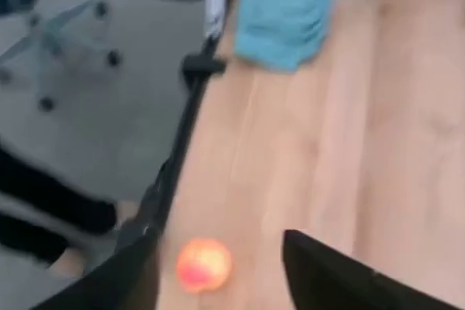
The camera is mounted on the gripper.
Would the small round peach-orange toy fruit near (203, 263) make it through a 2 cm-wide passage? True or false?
False.
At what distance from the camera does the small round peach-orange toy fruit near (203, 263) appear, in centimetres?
~30.9 cm.
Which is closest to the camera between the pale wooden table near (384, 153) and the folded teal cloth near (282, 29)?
The pale wooden table.
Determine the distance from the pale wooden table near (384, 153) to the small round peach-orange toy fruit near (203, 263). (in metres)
~0.227 m.
